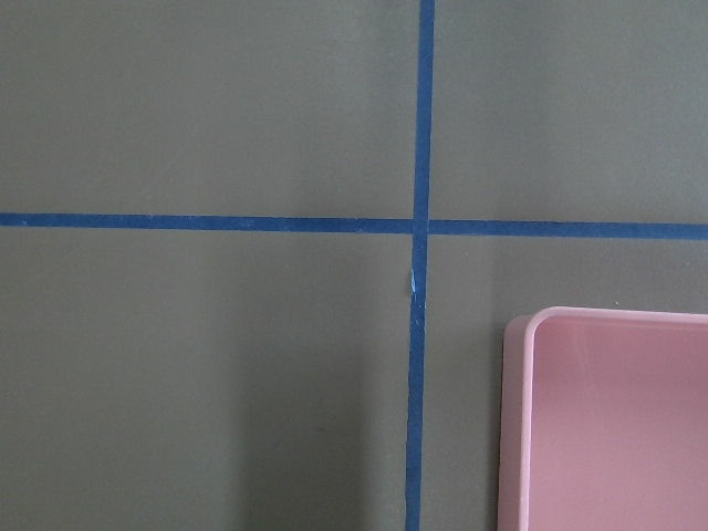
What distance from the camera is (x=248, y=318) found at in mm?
355

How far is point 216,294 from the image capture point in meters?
0.358

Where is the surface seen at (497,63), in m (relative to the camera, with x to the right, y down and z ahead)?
(0.096, -0.135, 0.345)

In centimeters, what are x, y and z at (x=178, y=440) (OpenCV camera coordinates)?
(-12.3, 12.3, 35.5)

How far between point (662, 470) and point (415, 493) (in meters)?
0.156

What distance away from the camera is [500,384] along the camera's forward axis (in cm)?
33.6

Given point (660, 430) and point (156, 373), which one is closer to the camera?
point (660, 430)

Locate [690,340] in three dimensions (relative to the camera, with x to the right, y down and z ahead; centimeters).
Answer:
(21.3, 4.8, 32.4)

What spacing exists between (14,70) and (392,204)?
11.81 inches

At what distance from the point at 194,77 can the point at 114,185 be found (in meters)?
0.096

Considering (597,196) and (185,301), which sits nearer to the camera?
(597,196)

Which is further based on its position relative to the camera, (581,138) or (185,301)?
(185,301)

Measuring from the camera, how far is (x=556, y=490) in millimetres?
328

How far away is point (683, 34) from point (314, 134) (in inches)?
9.91

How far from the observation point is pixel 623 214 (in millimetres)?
333

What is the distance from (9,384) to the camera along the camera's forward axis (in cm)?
37.0

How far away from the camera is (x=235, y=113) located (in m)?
0.362

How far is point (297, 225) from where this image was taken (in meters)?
0.355

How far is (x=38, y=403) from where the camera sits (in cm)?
36.7

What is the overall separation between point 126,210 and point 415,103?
21.8 cm

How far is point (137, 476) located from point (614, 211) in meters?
0.370
